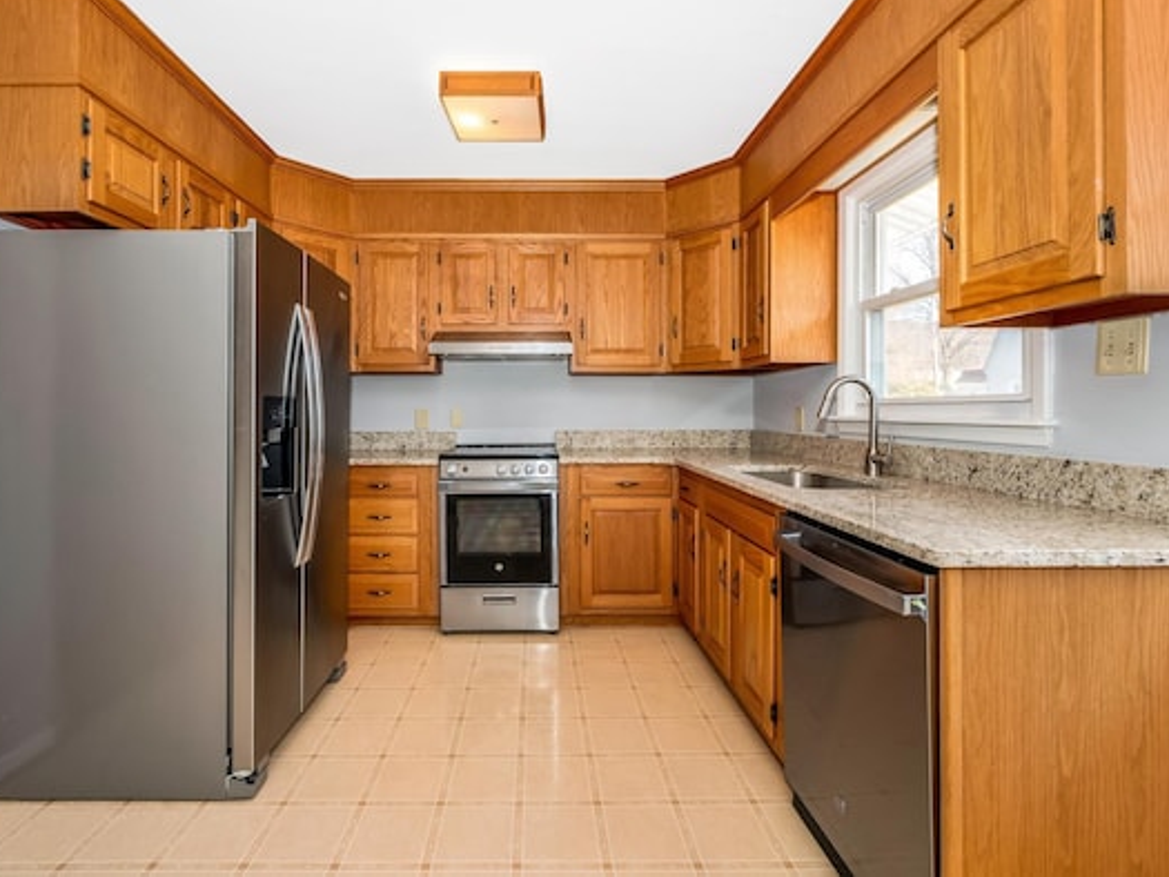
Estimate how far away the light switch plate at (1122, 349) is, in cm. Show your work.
Edge pixels: (1122, 319), (1122, 376)
Actual size ≈ 12.7 cm
Size in pixels = 376 - 319 = 57 px
Focal length ≈ 650 px
Distance from the camera = focal length · actual size / size in pixels = 650 · 12.7 / 57 = 144.8 cm
